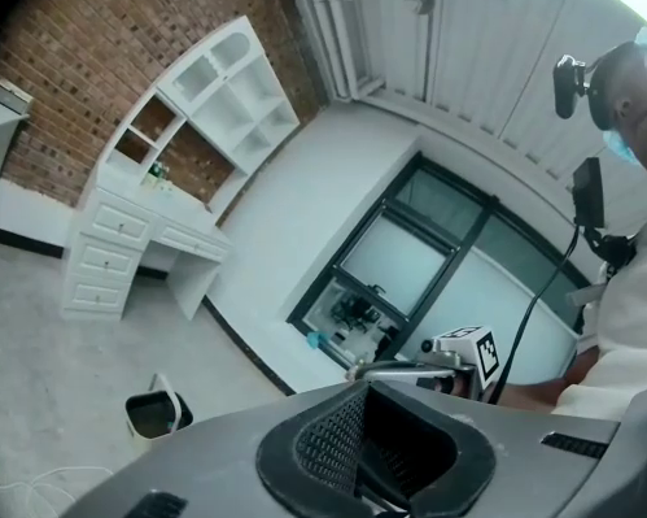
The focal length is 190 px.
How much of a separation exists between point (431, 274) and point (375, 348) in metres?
0.831

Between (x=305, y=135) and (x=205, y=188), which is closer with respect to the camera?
(x=205, y=188)

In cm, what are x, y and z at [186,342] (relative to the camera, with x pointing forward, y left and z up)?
(124.8, 101.8, -55.7)

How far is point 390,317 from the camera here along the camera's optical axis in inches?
59.17

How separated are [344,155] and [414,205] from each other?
865 mm

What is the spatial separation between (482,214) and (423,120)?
108.8 centimetres

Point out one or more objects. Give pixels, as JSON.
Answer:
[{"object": "bin", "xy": [154, 410]}]

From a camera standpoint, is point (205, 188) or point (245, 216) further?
point (245, 216)

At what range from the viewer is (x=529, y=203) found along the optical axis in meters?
1.173

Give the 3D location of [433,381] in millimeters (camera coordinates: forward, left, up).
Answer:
(151, -107, -122)

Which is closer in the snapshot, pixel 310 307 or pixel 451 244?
pixel 451 244

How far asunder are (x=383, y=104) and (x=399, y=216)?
123.4 centimetres

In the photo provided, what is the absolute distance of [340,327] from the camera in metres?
1.691

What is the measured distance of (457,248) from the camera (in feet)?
4.760

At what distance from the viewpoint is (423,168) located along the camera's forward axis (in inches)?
75.34

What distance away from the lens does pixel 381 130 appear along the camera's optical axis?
174.6 cm

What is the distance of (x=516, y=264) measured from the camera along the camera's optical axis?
52.31 inches

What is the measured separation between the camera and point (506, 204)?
55.79 inches
